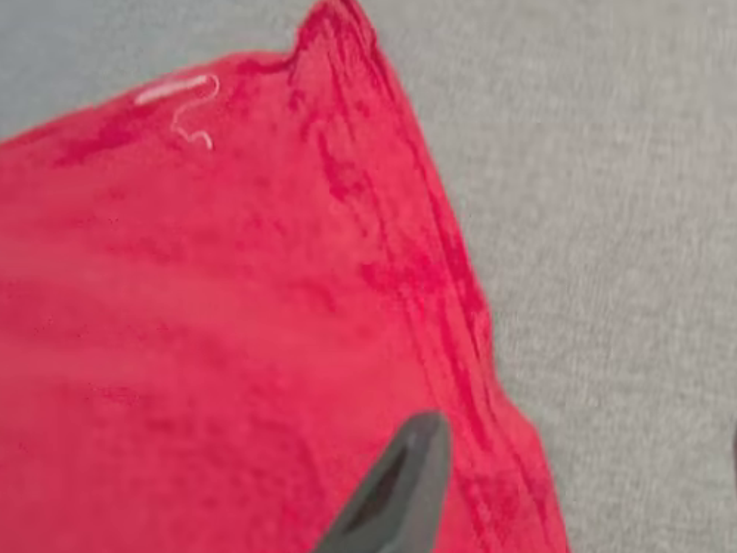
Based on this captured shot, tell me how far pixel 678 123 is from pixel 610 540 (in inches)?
5.81

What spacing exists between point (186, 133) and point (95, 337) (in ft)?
0.273

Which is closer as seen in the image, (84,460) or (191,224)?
(84,460)

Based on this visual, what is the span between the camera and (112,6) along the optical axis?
13.47 inches

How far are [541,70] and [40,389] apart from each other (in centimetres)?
19.7

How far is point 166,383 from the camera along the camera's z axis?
238 millimetres

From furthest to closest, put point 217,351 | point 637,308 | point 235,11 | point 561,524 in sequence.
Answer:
point 235,11 > point 217,351 > point 637,308 > point 561,524

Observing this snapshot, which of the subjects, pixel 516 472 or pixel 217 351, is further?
pixel 217 351

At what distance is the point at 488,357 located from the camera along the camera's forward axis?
21.8cm

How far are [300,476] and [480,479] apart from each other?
2.04 inches

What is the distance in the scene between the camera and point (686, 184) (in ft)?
0.764

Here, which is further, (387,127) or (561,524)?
(387,127)

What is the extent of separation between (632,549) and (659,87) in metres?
0.165

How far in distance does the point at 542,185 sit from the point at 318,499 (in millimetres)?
124

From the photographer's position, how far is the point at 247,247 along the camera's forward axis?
263 mm

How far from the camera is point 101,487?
8.85 inches

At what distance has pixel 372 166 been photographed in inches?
10.37

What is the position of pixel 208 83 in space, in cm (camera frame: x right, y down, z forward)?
(-5.6, -6.9, 30.1)

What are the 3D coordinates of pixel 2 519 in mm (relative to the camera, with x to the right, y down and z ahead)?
(-101, 69, 226)

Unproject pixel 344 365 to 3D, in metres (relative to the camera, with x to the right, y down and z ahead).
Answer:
(-0.007, 0.028, 0.230)

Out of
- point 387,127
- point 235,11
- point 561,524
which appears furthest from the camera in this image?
point 235,11

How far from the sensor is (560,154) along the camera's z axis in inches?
9.87

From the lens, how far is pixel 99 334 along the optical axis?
0.251m
